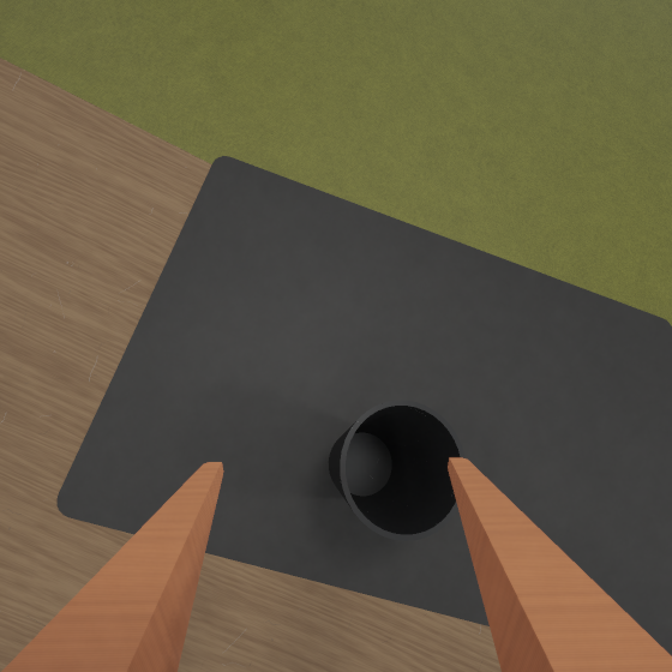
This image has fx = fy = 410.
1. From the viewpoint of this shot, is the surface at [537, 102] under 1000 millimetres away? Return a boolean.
false
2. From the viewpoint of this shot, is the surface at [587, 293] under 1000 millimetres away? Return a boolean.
true
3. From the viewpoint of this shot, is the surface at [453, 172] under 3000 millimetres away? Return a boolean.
true
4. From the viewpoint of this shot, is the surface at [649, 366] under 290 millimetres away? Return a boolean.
false
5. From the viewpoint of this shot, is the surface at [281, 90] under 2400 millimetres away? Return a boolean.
true
